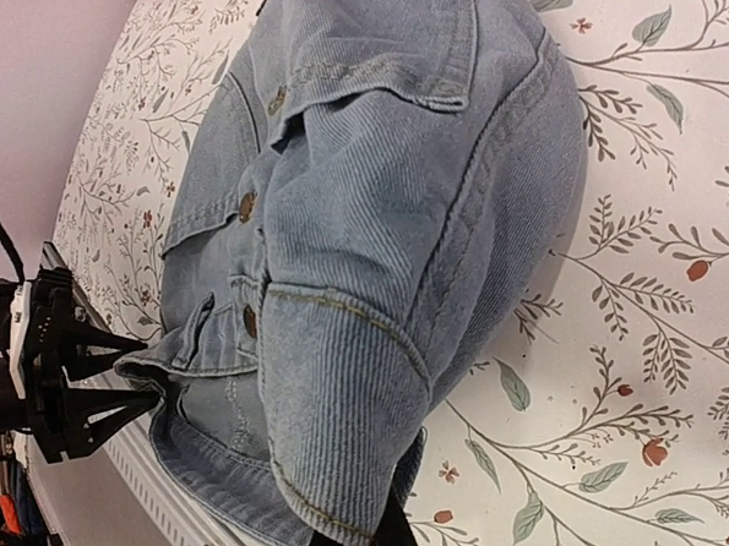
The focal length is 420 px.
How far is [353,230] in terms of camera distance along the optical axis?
0.104 m

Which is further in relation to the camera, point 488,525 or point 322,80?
point 488,525

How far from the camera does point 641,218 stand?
154 millimetres

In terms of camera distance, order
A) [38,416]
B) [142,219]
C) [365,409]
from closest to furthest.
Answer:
1. [365,409]
2. [38,416]
3. [142,219]

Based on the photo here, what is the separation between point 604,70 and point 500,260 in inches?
4.66

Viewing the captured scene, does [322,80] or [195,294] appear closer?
[322,80]

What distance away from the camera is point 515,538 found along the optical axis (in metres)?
0.165

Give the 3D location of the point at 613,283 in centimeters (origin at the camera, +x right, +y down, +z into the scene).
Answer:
(10.7, 0.4, 15.9)

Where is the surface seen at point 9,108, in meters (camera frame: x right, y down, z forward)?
(-0.570, -0.268, 0.465)

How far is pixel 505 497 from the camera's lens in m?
0.172

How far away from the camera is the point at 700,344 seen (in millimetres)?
134

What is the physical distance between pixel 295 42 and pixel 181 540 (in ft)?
1.286

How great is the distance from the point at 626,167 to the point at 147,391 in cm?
33.5

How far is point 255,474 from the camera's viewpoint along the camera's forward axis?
8.52 inches

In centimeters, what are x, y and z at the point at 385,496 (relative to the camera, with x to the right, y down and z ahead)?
(0.4, 4.6, 7.8)

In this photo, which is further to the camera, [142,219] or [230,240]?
[142,219]

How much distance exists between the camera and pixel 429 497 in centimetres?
19.2

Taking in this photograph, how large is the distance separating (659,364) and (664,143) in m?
0.097

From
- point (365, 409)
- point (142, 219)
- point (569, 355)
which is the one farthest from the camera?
point (142, 219)

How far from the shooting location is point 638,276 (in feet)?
0.500

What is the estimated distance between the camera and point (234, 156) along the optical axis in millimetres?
264

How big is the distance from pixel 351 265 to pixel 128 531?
1.560 feet

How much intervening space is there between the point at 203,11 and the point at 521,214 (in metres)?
0.419
